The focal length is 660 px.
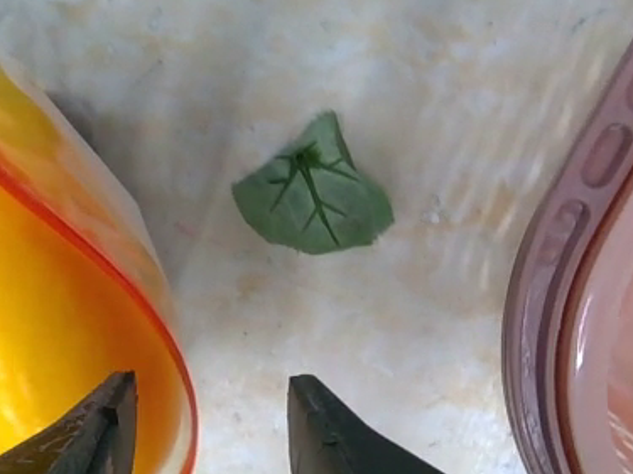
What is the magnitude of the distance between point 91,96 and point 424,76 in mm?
153

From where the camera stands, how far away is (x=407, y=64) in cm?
30.1

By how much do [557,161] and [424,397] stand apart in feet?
0.378

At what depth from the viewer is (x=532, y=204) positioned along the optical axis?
29.6 cm

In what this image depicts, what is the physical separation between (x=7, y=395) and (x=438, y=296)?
0.200m

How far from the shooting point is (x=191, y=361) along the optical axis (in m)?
0.308

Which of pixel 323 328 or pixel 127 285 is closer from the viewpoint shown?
pixel 127 285

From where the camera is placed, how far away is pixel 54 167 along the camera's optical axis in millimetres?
154

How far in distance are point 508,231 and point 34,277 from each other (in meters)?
0.211

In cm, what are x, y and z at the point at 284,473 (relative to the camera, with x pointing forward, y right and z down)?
(30.4, -1.5, 11.1)

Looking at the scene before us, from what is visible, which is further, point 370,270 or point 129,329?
point 370,270

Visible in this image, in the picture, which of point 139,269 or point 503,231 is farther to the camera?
point 503,231

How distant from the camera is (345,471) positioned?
88mm

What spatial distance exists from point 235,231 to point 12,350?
6.66 inches

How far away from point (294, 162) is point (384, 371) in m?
0.102

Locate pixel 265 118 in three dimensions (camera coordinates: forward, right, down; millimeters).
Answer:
(305, -24, -53)

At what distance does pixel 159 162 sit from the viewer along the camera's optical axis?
1.014 feet

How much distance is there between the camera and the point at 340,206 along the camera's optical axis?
0.984 ft

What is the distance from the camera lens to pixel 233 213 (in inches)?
12.05

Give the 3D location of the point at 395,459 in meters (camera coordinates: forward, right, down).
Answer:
(0.094, 0.011, 0.032)

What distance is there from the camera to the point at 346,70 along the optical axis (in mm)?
303
